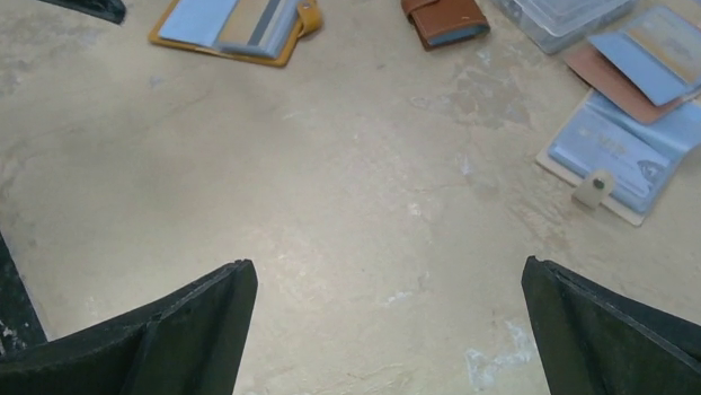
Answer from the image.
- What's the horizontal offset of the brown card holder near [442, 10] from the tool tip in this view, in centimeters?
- I'd say 5.6 cm to the right.
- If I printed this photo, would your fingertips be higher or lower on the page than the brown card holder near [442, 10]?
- In the photo, the fingertips appear lower than the brown card holder near [442, 10].
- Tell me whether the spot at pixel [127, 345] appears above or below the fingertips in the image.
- The spot at pixel [127, 345] appears below the fingertips in the image.
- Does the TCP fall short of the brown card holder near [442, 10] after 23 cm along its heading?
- Yes
